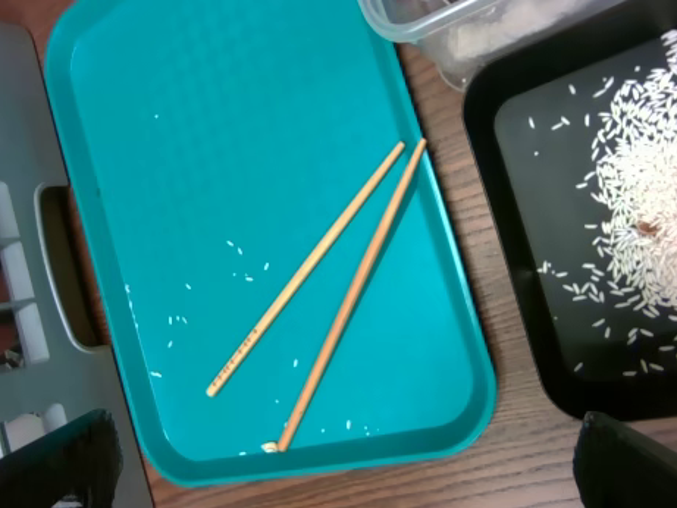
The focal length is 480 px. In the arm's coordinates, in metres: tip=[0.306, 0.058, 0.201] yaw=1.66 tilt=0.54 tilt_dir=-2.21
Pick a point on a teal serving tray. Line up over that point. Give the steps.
Teal serving tray: pixel (234, 110)
Going straight down, the gripper lands at: (489, 297)
Offset right in the picture ≈ -0.186 m
Offset up in the picture ≈ 0.126 m
Picture right, in the arm's axes = (cos(yaw), sin(yaw)) = (cos(1.66), sin(1.66)) = (-0.089, 0.996)
Picture up, in the arm's axes = (-sin(yaw), cos(yaw)) = (-0.996, -0.089)
Move = offset right · picture right + offset up · picture up = -0.186 · (-0.089, 0.996) + 0.126 · (-0.996, -0.089) = (-0.109, -0.196) m
Goal = tip + move = (0.306, 0.058) + (-0.109, -0.196) = (0.197, -0.138) m
Length of the move = √((-0.109)² + (-0.196)²) = 0.224 m
Lined up already (within 0.02 m)? 0.224 ≥ 0.02, so no
